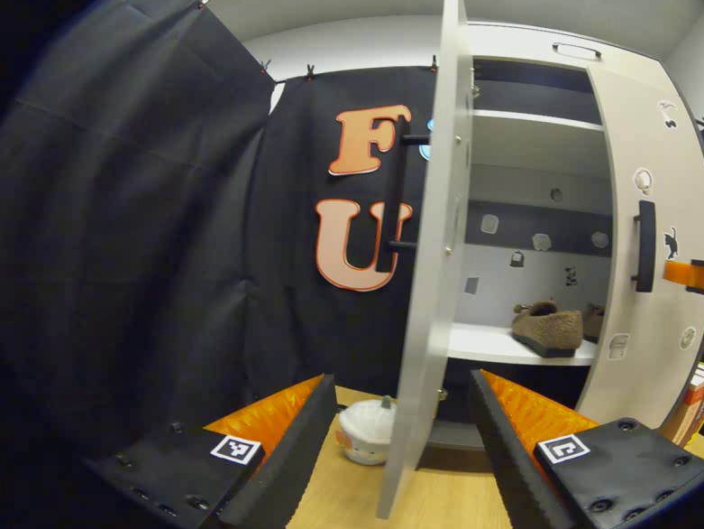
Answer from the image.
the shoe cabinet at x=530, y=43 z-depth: 348 millimeters
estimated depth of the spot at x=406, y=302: 981 millimeters
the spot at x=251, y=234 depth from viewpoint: 1030 millimeters
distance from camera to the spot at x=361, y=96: 1005 millimeters
